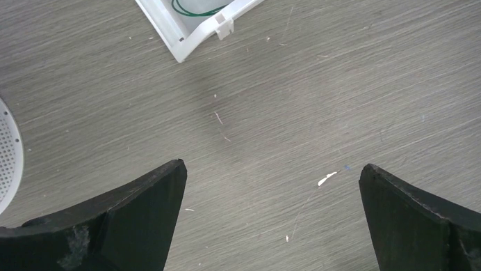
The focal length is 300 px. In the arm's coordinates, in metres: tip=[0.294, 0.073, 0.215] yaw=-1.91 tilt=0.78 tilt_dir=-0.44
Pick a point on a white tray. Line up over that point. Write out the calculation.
White tray: pixel (183, 37)
Where the gripper would land: (256, 131)
Error right in the picture: about -0.071 m
Error up in the picture: about 0.096 m
Picture right, in the arm's axes = (cos(yaw), sin(yaw)) = (cos(-1.91), sin(-1.91)) = (-0.333, -0.943)
Picture up, in the arm's axes = (-sin(yaw), cos(yaw)) = (0.943, -0.333)
Move = error right * picture right + error up * picture up = -0.071 * (-0.333, -0.943) + 0.096 * (0.943, -0.333) = (0.114, 0.035) m
Target = tip + move = (0.294, 0.073) + (0.114, 0.035) = (0.408, 0.108) m
Distance to move = sqrt(0.114^2 + 0.035^2) = 0.119 m
Already lined up (within 0.02 m)? 0.119 >= 0.02, so no
